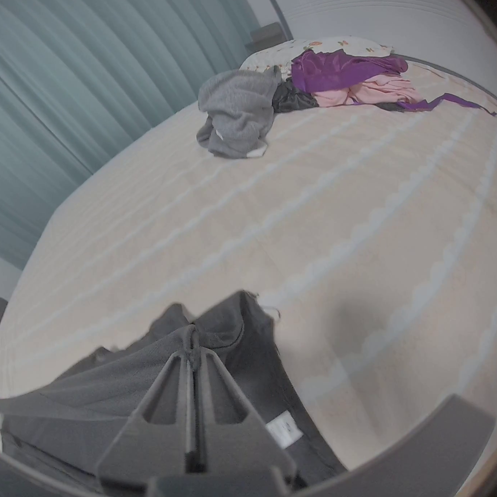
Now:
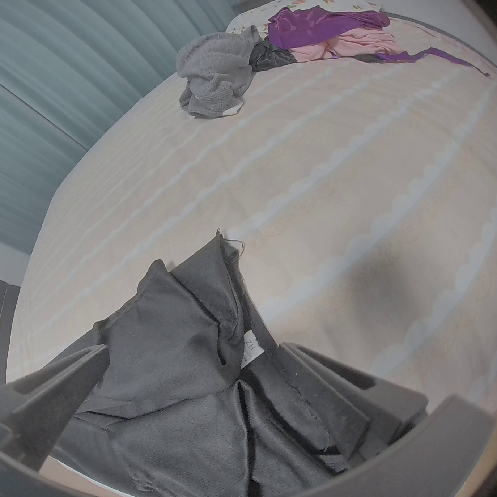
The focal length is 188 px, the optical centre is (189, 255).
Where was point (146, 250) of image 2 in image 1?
[157, 302]
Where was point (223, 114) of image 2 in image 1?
[247, 155]
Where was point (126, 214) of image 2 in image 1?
[134, 253]
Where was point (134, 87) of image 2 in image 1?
[143, 113]
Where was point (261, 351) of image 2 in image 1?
[300, 435]
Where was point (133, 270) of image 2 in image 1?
[141, 322]
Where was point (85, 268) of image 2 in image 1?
[81, 307]
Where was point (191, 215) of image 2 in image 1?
[215, 268]
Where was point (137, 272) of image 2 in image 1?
[147, 327]
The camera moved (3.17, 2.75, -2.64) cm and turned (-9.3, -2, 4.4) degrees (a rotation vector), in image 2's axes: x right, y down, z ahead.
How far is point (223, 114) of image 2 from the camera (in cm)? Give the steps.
Same point in image 1: (247, 155)
Lens distortion: too large to triangulate
Estimated depth ~ 26.9 cm
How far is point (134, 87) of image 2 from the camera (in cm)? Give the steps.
Same point in image 1: (143, 113)
Lens distortion: too large to triangulate
Estimated depth ~ 101.7 cm
